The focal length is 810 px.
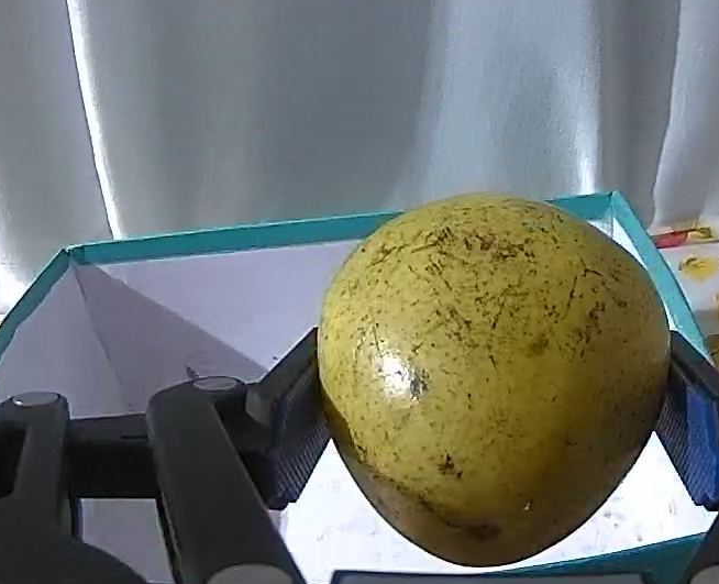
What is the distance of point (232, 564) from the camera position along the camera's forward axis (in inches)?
2.60

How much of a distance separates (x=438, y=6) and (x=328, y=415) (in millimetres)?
354

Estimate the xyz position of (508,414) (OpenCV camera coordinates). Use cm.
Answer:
(1.9, 1.6, 10.3)

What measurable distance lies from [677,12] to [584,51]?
59mm

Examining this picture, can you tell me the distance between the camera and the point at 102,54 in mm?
422

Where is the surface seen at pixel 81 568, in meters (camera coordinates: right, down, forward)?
(-0.024, 0.023, 0.063)

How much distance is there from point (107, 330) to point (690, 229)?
1.184 feet

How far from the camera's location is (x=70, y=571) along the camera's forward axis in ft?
0.206

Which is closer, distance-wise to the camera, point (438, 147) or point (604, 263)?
point (604, 263)

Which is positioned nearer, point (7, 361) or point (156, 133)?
point (7, 361)

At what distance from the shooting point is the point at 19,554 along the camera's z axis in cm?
6.4

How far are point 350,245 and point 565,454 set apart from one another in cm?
29.0

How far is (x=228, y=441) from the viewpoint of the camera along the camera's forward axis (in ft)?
0.291

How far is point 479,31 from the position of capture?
431mm

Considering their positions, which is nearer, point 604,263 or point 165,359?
point 604,263

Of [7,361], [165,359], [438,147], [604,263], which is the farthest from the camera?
[438,147]

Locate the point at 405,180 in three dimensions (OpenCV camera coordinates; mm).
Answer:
(28, -67, 495)

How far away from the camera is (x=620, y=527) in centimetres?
33.2

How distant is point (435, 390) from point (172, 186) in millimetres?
403

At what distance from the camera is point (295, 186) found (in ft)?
1.617

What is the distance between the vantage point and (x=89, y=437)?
0.310ft

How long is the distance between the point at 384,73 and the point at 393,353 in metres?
0.367

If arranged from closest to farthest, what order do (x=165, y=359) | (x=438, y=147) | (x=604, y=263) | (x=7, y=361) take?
(x=604, y=263)
(x=7, y=361)
(x=165, y=359)
(x=438, y=147)
